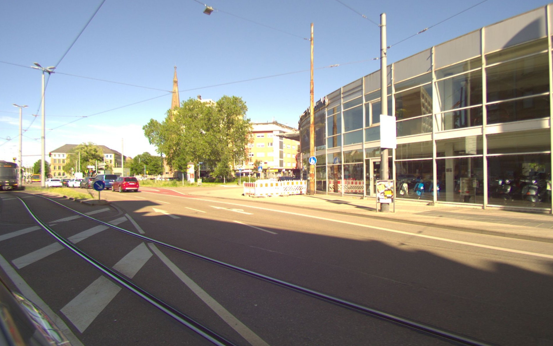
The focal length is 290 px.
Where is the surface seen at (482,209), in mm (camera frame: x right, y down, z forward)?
(8078, 1393, 11642)

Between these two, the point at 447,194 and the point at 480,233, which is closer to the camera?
the point at 480,233

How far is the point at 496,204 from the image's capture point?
11.5 metres

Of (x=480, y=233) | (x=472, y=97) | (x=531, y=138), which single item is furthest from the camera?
(x=472, y=97)

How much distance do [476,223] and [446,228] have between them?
0.91 m

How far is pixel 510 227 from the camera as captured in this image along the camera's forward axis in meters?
7.92

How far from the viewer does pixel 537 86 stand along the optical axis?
16.3m

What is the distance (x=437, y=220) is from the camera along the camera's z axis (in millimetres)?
9415

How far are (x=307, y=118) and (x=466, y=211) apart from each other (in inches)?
633

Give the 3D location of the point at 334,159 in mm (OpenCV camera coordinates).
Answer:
(4330, -955, 21983)

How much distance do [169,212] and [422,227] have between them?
9.77 m

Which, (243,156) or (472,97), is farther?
(243,156)

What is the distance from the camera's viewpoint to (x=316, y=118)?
75.8 ft

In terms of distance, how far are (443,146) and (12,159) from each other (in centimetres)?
5685

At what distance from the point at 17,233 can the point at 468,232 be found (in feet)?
39.7

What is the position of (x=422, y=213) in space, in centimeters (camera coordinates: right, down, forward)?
(542, 147, 1094)

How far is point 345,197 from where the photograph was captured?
61.8ft

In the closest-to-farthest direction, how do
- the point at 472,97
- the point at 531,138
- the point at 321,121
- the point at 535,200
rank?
the point at 535,200, the point at 531,138, the point at 472,97, the point at 321,121

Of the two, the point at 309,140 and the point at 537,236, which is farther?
the point at 309,140

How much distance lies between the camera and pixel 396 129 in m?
12.0

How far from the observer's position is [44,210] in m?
13.5

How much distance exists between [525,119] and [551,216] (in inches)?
138

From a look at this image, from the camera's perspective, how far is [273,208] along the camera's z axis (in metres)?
14.8
